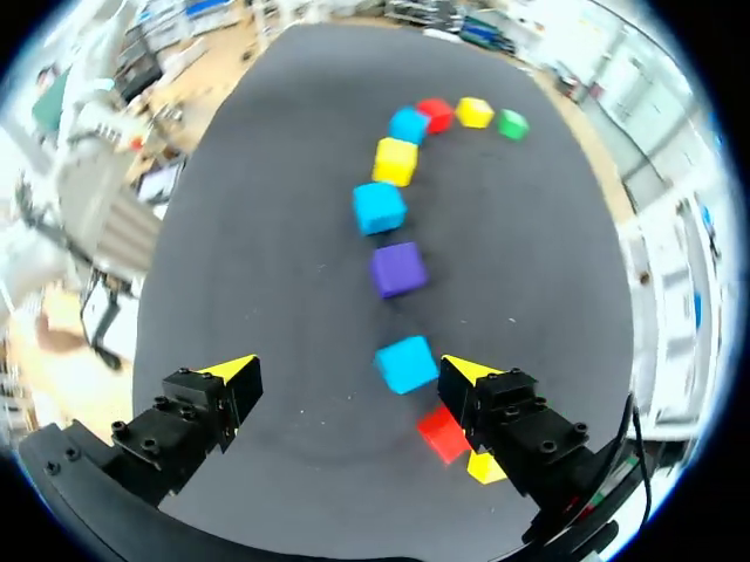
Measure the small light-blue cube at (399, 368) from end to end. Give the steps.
Real span ≈ 3.4 cm
Edges: (382, 376), (431, 354)
Span in pixels = √((431 − 382)² + (376 − 354)²) = 54 px
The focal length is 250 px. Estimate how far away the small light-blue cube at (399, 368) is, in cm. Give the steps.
Distance from the camera = focal length × real span / span in pixels = 250 × 3.4 / 54 = 15.7 cm
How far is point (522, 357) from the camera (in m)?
0.179
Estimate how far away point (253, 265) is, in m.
0.187
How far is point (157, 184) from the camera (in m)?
0.588
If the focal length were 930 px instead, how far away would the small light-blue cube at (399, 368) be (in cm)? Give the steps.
Distance from the camera = focal length × real span / span in pixels = 930 × 3.4 / 54 = 58.6 cm
